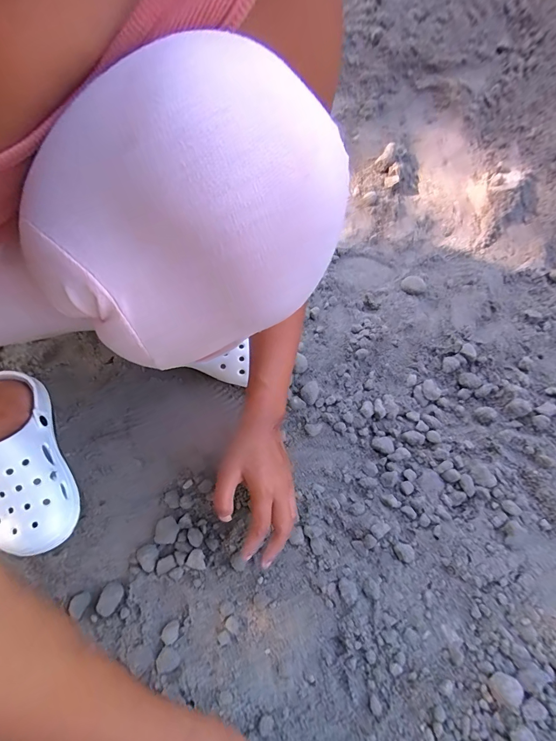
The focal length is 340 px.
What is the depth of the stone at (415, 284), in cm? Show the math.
Edge pixels: (399, 285), (426, 285)
Actual size ≈ 4.6 cm
Size in pixels = 426 - 399 = 27 px
Distance from the camera = focal length × actual size / size in pixels = 340 × 4.6 / 27 = 57.9 cm
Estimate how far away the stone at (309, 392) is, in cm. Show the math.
Edge pixels: (310, 380), (309, 405)
Actual size ≈ 3.7 cm
Size in pixels = √((310 - 309)² + (405 - 380)²) = 25 px
Distance from the camera = focal length × actual size / size in pixels = 340 × 3.7 / 25 = 50.3 cm
